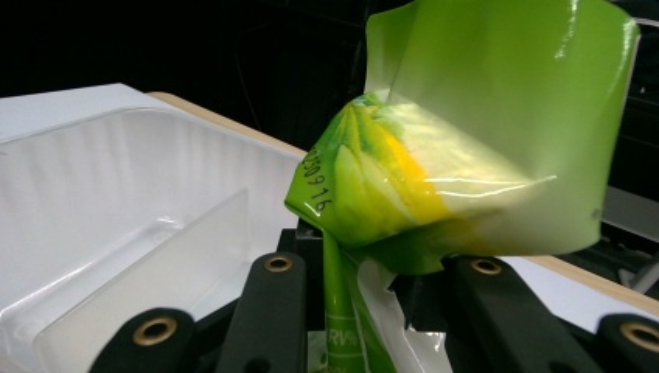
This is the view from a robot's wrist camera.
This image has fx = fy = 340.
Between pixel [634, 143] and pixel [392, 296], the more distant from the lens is pixel [634, 143].
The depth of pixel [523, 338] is 5 centimetres.
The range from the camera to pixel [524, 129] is 7 centimetres.
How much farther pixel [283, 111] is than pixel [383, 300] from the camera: 135 centimetres.
